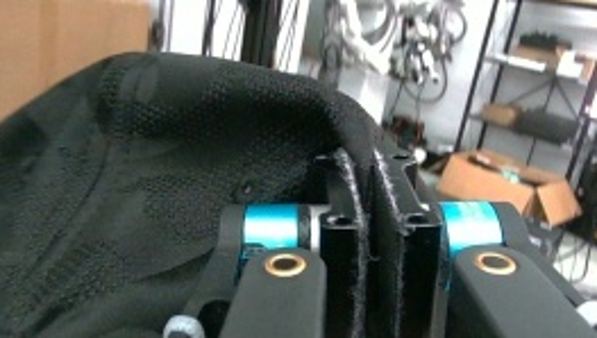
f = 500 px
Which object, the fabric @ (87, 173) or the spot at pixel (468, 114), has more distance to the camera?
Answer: the spot at pixel (468, 114)
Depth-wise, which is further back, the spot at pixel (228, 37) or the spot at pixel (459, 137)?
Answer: the spot at pixel (459, 137)
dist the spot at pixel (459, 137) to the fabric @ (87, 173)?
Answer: approximately 3.33 meters
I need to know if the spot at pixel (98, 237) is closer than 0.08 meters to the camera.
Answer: no
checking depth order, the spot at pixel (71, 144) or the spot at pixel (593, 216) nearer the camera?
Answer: the spot at pixel (71, 144)
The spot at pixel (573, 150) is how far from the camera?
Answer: approximately 2.83 meters
